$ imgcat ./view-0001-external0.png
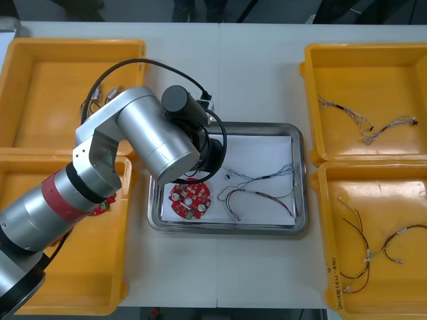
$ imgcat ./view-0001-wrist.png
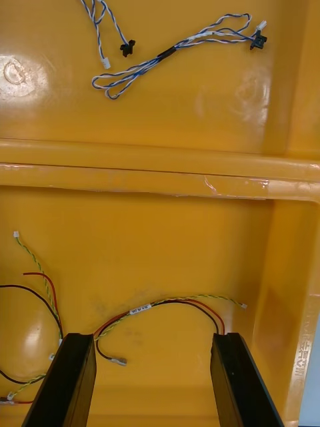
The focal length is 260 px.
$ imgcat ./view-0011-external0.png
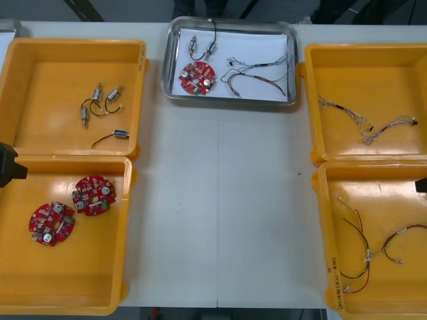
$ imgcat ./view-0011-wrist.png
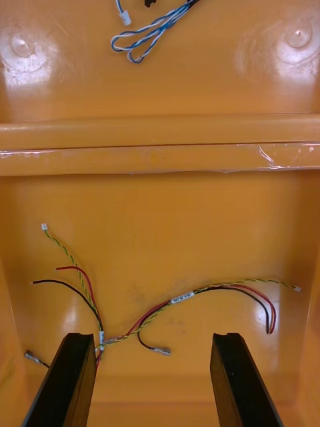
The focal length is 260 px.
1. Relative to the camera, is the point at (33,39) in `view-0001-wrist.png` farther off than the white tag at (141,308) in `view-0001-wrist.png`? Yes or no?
no
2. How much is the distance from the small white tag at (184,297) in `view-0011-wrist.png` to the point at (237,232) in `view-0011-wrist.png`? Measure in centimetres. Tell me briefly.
From the small white tag at (184,297) in `view-0011-wrist.png` to the point at (237,232) in `view-0011-wrist.png` it is 8.1cm.
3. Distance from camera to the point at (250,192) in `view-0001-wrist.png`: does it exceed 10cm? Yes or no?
yes
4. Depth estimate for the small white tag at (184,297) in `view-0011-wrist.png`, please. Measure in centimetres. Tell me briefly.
The distance from the camera to the small white tag at (184,297) in `view-0011-wrist.png` is 25.4cm.
